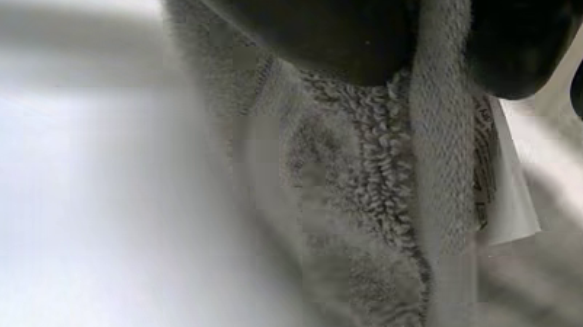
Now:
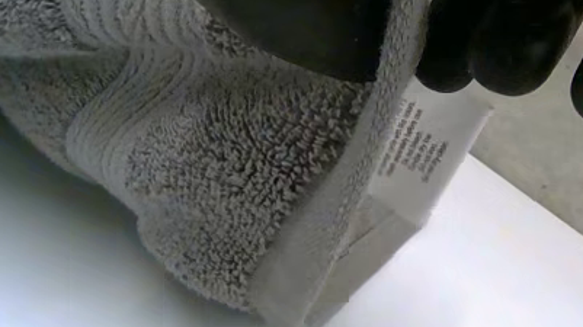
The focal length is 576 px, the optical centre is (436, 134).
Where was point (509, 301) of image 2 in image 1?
out of view
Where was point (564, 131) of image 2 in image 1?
out of view
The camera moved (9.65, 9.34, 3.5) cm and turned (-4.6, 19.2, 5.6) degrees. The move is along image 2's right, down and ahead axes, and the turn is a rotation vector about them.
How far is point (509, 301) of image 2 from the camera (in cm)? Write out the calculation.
In image 1: out of view, so can't triangulate
Estimated depth ≈ 40.0 cm
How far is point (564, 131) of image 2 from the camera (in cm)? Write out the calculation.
In image 1: out of view, so can't triangulate
Estimated depth ≈ 62.1 cm
